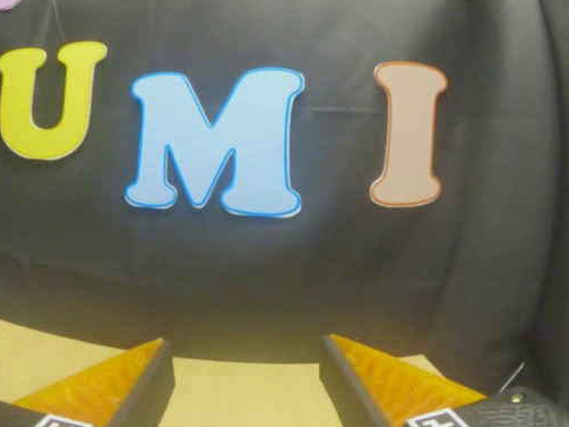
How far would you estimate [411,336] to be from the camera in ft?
2.317

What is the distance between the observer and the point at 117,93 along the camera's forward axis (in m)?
0.662

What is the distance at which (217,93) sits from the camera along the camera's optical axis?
65.2cm

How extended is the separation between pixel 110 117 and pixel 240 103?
0.887 ft

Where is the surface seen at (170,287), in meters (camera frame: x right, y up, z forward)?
(-0.219, -0.164, 0.691)

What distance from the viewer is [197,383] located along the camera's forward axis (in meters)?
0.597

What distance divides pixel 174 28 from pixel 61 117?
0.325 m

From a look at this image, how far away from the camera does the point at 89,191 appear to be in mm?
682

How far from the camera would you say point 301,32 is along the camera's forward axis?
2.105 feet

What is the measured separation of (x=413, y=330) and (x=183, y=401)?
46.9 cm

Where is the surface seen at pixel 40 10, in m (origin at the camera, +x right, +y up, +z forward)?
(-0.587, 0.575, 0.646)

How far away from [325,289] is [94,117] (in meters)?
0.603

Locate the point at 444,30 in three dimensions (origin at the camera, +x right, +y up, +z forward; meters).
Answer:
(0.348, 0.425, 0.646)

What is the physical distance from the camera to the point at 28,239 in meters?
0.697

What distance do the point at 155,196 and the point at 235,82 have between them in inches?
11.27

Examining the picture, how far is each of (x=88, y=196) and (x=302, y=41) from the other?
551 mm

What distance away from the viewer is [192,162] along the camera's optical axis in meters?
0.655

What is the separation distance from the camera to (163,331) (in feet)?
2.299
